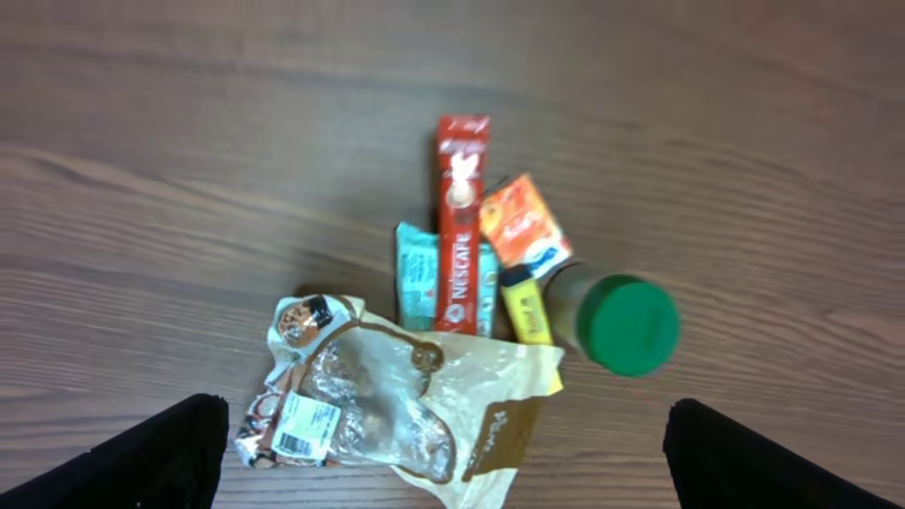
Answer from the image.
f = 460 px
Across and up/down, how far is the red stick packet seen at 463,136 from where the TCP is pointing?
Right 0.8 centimetres, up 1.5 centimetres.
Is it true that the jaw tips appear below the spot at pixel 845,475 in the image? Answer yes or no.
No.
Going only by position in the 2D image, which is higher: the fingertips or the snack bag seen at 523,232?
The snack bag seen at 523,232.
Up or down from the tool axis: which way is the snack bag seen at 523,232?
Down.
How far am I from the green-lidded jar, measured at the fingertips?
Around 22.9 centimetres.
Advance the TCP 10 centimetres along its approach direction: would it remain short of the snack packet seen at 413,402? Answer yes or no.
Yes.
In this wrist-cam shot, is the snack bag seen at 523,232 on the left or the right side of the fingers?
Right.
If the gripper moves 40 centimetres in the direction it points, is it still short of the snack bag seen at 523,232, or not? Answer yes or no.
No.
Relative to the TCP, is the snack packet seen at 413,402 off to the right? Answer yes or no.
No.
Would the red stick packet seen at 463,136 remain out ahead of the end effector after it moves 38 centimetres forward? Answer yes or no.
No.
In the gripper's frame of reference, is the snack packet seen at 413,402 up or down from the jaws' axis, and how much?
Down 16.5 centimetres.
